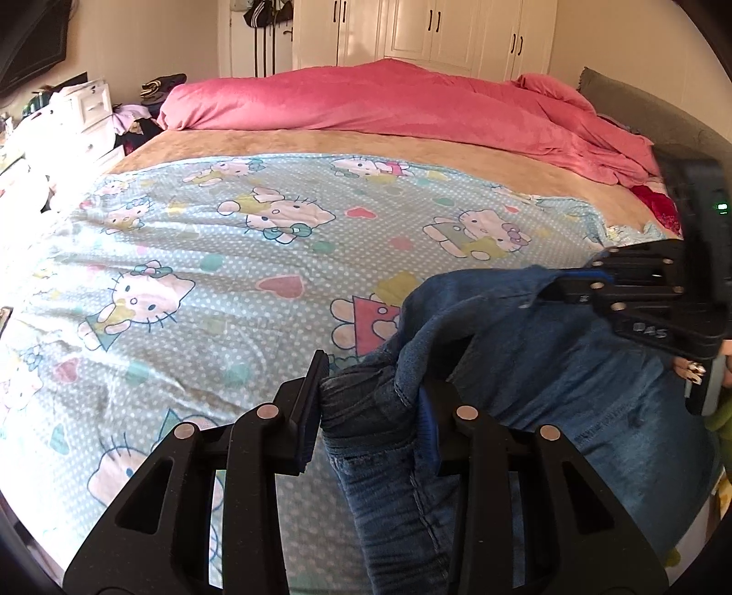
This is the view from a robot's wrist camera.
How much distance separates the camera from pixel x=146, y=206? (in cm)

Somewhere near 28.7cm.

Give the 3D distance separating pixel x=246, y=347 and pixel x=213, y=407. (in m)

About 0.048m apart.

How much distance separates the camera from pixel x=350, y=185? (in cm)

About 34.0cm.

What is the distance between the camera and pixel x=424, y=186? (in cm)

Its depth is about 35.8cm.

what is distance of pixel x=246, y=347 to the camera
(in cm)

Somewhere near 17.5cm.

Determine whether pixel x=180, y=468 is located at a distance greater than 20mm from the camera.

yes

